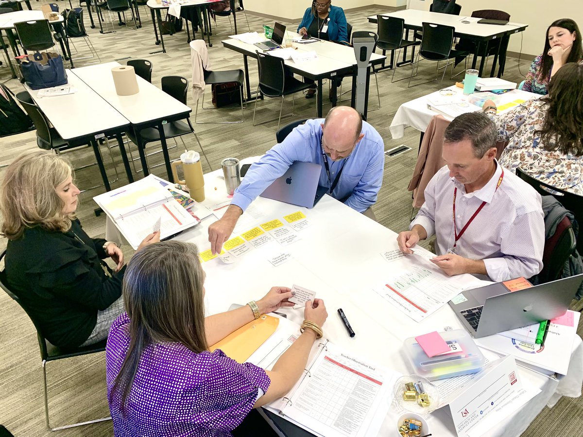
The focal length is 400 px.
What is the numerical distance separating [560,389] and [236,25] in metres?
9.67

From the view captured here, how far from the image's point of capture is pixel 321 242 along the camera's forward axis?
180 centimetres

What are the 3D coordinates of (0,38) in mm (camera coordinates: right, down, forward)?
(-4974, -3087, 6820)

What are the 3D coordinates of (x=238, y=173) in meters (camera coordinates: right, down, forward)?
(-0.28, -0.24, 2.13)

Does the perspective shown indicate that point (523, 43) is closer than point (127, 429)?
No

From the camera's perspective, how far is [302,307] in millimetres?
1479

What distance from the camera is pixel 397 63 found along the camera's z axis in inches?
268

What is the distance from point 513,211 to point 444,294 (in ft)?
1.61

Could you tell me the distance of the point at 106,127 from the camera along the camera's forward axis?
307 centimetres

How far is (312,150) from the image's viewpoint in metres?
2.25

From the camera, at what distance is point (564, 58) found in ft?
11.2

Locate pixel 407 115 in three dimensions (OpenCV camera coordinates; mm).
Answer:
(994, -882, 3404)

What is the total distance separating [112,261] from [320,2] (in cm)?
424

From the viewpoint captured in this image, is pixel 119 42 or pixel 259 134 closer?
pixel 259 134

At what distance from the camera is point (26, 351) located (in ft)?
7.70

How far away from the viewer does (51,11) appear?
7000 mm

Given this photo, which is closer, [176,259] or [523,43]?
[176,259]

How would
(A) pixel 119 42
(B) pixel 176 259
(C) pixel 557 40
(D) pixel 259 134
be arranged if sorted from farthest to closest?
(A) pixel 119 42 > (D) pixel 259 134 > (C) pixel 557 40 > (B) pixel 176 259

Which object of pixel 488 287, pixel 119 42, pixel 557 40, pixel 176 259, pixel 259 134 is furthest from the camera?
pixel 119 42

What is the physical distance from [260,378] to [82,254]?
101cm

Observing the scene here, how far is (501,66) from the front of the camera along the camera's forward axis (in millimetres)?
6000

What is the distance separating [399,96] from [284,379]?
5.18m

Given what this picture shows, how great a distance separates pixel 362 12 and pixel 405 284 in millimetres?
10631
